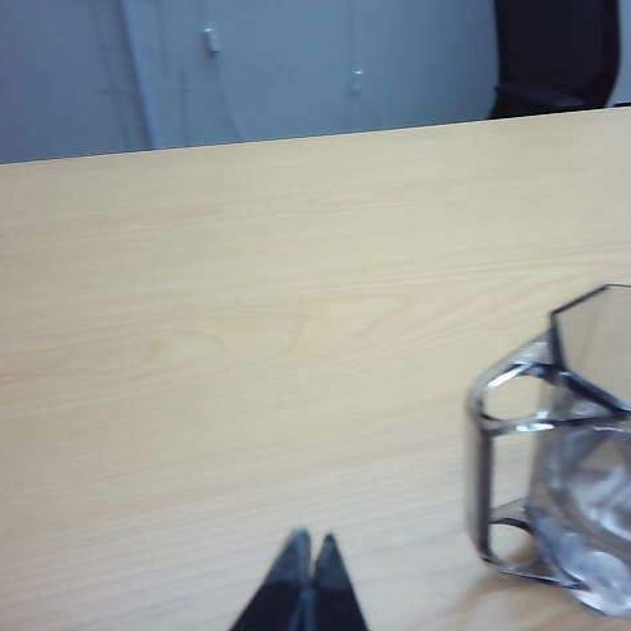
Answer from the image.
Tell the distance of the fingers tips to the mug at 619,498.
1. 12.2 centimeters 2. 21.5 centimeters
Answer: 1. 12.2 centimeters
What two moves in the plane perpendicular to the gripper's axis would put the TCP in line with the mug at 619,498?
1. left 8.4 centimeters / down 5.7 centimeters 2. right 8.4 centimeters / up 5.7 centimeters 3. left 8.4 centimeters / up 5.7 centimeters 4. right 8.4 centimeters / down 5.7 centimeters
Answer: 4. right 8.4 centimeters / down 5.7 centimeters
